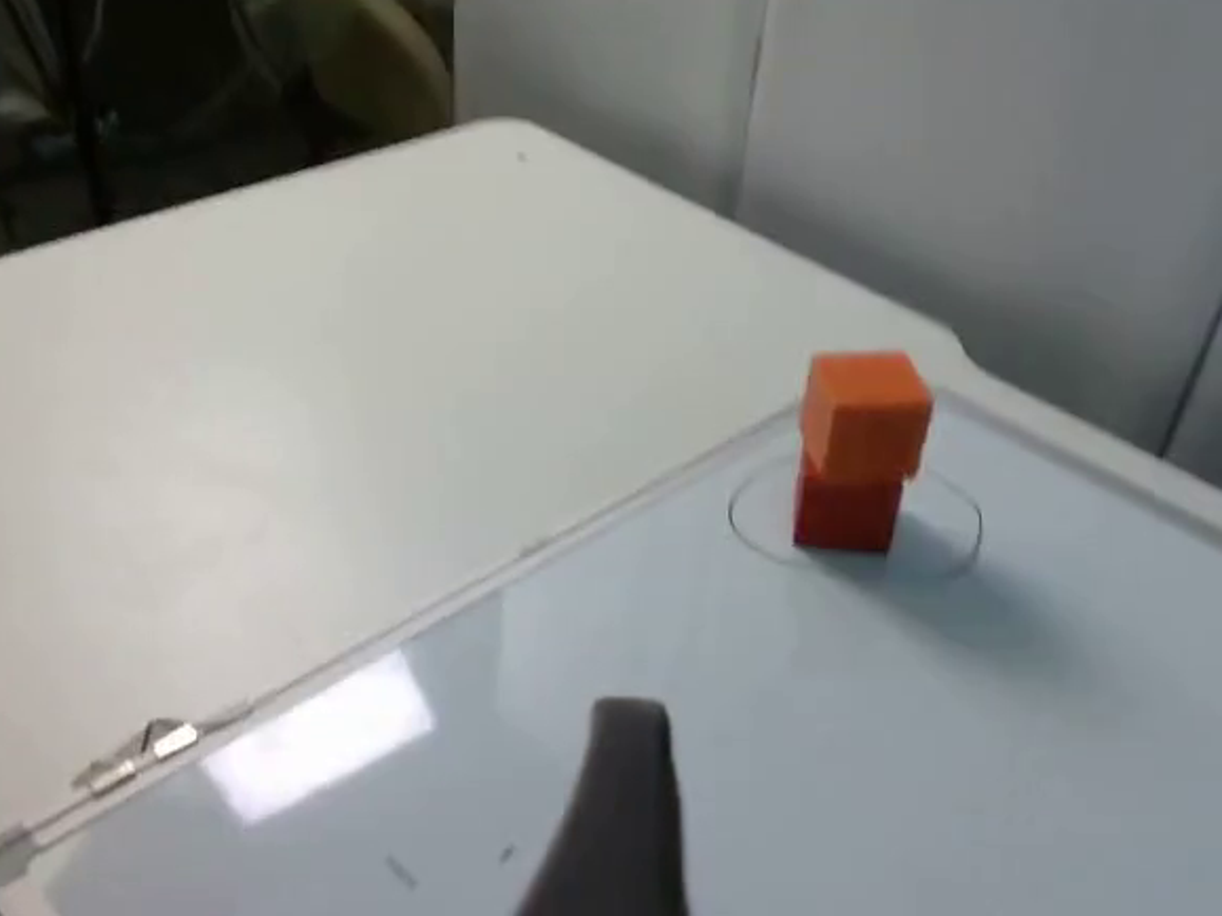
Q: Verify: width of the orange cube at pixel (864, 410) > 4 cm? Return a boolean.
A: True
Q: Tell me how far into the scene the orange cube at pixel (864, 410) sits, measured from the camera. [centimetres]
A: About 62 cm.
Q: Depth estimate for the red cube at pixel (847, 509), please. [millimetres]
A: About 657 mm.
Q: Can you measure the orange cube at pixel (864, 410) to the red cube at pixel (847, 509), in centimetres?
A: About 6 cm.
